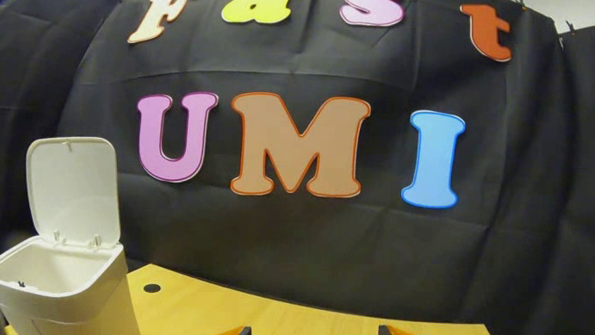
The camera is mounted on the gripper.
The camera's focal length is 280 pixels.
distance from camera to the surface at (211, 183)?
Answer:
Maybe 73.9 centimetres.
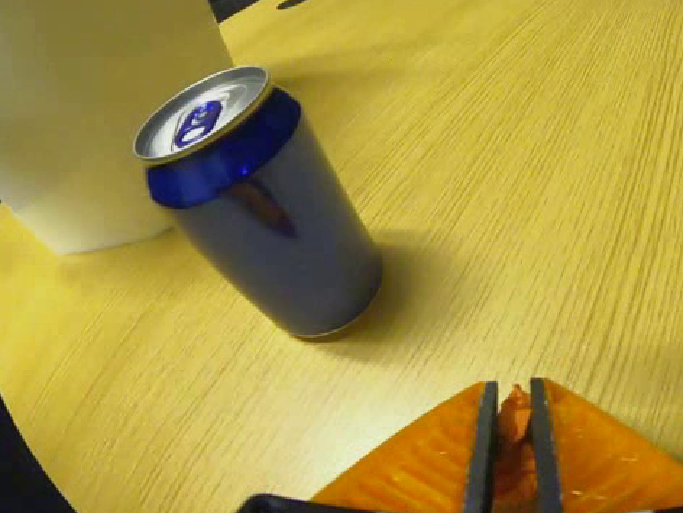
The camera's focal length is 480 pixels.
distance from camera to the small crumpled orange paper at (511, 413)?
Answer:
Maybe 12.8 centimetres.
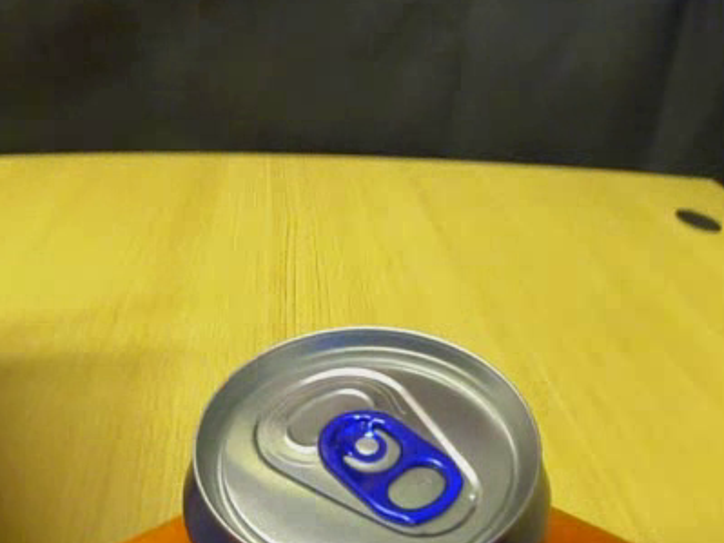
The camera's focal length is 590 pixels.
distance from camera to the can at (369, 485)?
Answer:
Maybe 9.0 centimetres.
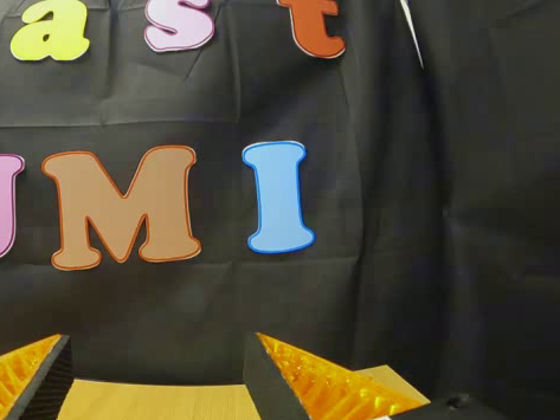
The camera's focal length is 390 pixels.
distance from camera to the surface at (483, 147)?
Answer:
Maybe 86.7 centimetres.
